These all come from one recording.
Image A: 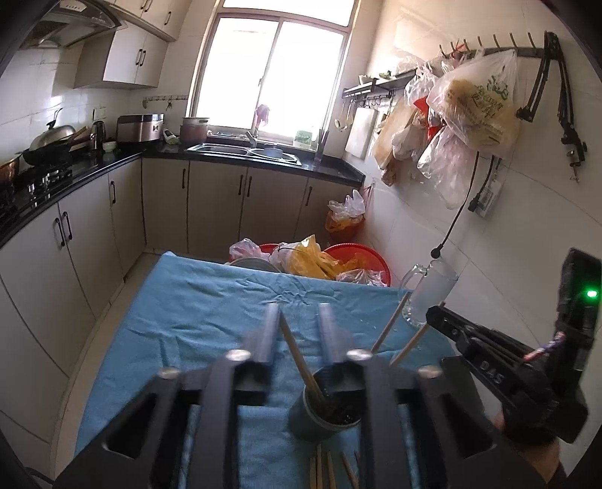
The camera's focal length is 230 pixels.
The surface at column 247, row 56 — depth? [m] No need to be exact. The camera is separated from the surface at column 247, row 56 by 1.4 m.
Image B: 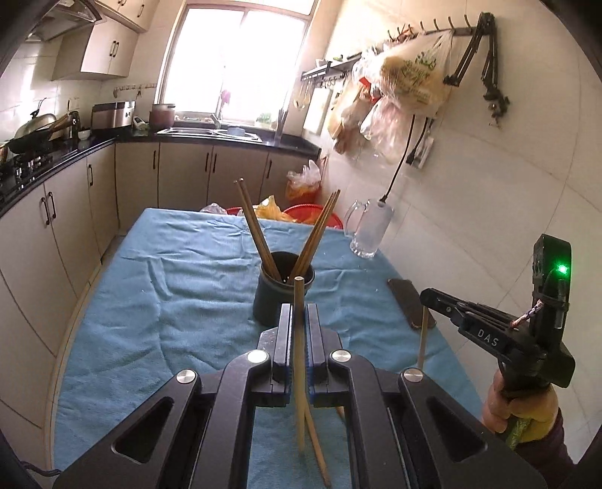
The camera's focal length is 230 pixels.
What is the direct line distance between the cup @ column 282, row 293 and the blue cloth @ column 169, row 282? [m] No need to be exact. Straight-line distance, the cup @ column 282, row 293 to the blue cloth @ column 169, row 282: 0.2 m.
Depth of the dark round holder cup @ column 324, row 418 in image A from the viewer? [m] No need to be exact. The depth at the dark round holder cup @ column 324, row 418 in image A is 0.2 m.
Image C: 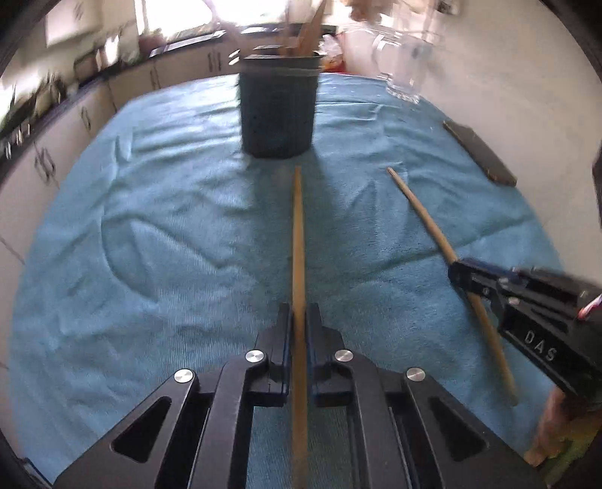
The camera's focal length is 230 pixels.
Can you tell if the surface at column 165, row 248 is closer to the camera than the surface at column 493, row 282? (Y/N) N.
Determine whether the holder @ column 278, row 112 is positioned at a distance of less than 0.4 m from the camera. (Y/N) Y.
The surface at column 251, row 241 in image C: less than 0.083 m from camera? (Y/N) N.
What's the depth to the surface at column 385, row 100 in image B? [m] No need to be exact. The picture puts the surface at column 385, row 100 in image B at a depth of 0.7 m.
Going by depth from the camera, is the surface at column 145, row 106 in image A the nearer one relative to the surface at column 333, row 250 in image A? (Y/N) N.
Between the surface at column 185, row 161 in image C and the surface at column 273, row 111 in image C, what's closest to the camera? Checking the surface at column 185, row 161 in image C against the surface at column 273, row 111 in image C, the one with less depth is the surface at column 273, row 111 in image C.
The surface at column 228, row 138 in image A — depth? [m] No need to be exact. The surface at column 228, row 138 in image A has a depth from the camera of 1.6 m.
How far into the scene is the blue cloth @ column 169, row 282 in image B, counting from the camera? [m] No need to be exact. Looking through the camera, the blue cloth @ column 169, row 282 in image B is about 0.4 m away.
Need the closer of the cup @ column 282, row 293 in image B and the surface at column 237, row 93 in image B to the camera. The nearer to the camera, of the cup @ column 282, row 293 in image B and the surface at column 237, row 93 in image B, is the cup @ column 282, row 293 in image B.
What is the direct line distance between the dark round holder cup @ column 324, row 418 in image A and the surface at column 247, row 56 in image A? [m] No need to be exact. Measured in 3D, the distance from the dark round holder cup @ column 324, row 418 in image A to the surface at column 247, row 56 in image A is 2.2 m.
